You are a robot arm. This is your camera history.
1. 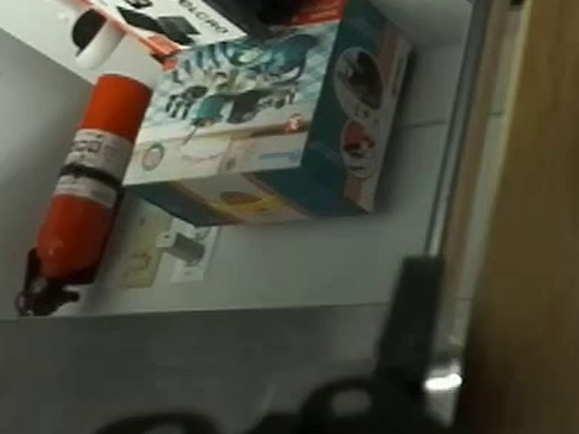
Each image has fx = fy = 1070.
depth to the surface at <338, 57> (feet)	4.1
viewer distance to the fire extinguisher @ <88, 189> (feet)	5.1
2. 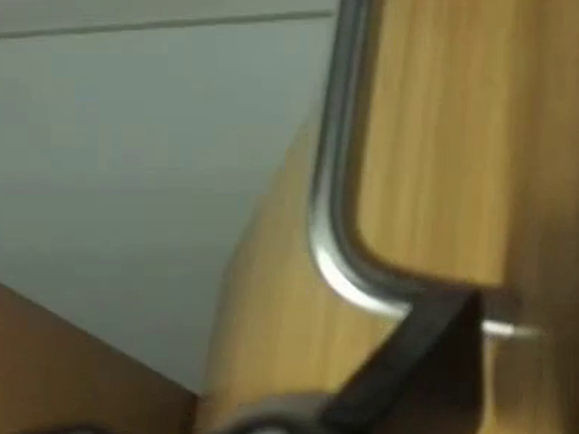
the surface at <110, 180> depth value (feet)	3.7
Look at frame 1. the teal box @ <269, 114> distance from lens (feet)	4.2
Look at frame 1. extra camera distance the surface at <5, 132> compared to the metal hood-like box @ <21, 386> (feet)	3.4
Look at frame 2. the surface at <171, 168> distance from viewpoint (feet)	3.6
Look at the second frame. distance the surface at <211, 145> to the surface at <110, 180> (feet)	0.4
